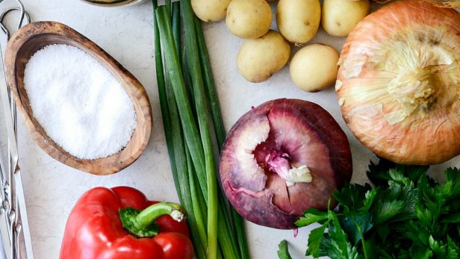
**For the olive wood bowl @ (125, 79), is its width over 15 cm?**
no

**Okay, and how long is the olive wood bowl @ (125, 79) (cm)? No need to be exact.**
about 11 cm

